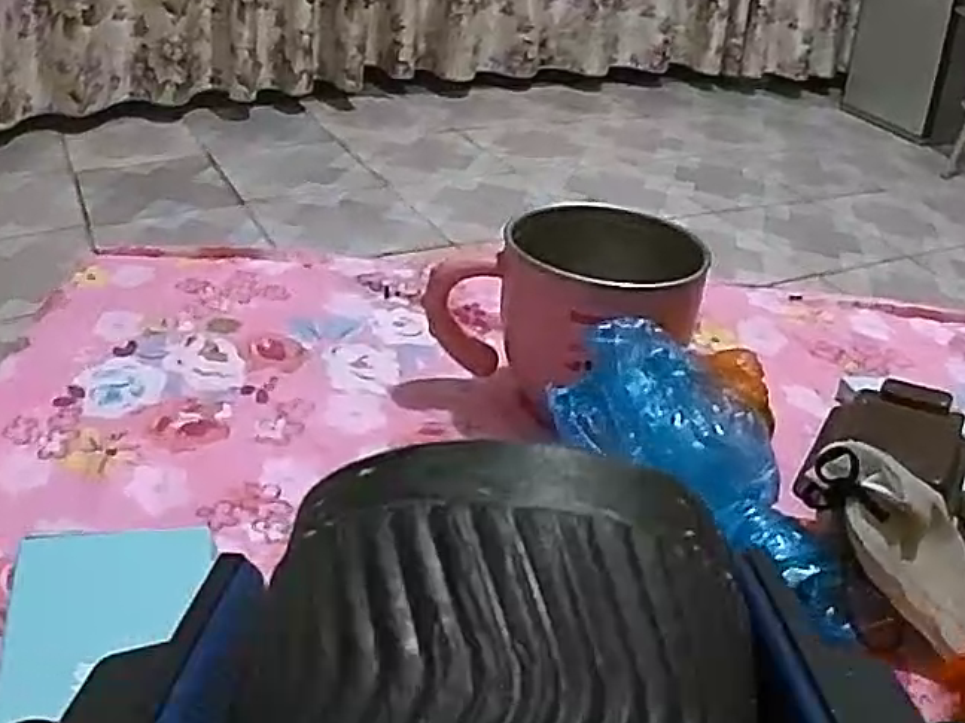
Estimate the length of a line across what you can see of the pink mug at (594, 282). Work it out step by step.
True size ≈ 10.8 cm
Endpoints: (448, 353), (692, 235)
Size in the image = sqrt((692 - 448)^2 + (353 - 235)^2) = 271 px
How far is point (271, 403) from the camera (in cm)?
35.4
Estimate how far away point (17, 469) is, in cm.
30.2
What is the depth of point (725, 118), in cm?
253.9
